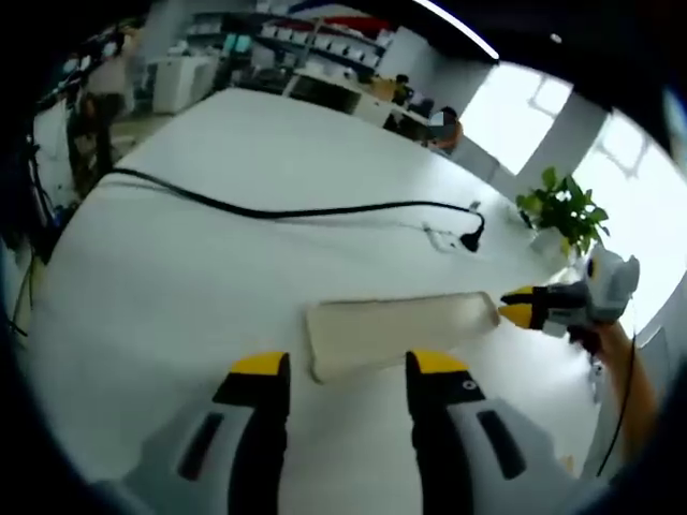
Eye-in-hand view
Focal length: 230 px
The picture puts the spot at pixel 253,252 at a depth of sixteen centimetres.
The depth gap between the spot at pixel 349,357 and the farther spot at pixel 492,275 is seventeen centimetres.
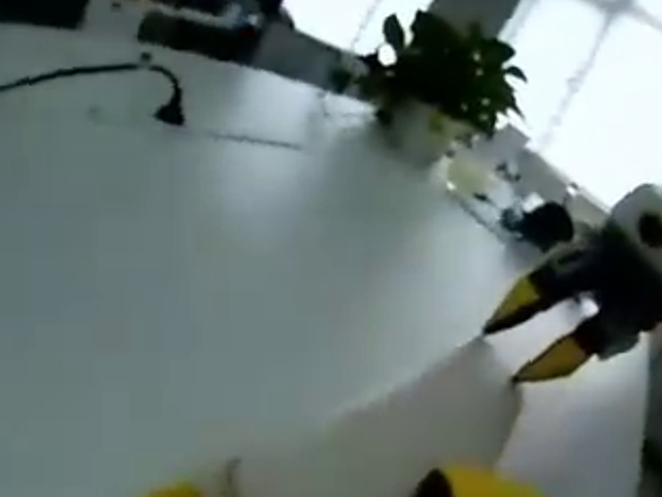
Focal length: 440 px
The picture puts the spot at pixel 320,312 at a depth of twenty-one centimetres.
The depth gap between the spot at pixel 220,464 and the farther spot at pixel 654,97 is one hundred seventy-four centimetres.
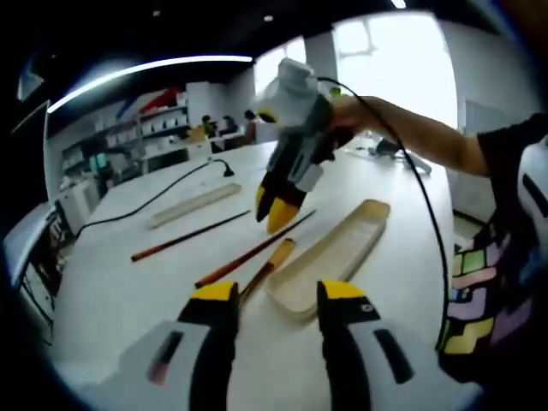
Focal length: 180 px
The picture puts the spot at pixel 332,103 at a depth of eighteen centimetres.
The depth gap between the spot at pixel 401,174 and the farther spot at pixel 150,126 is two hundred ninety-five centimetres.
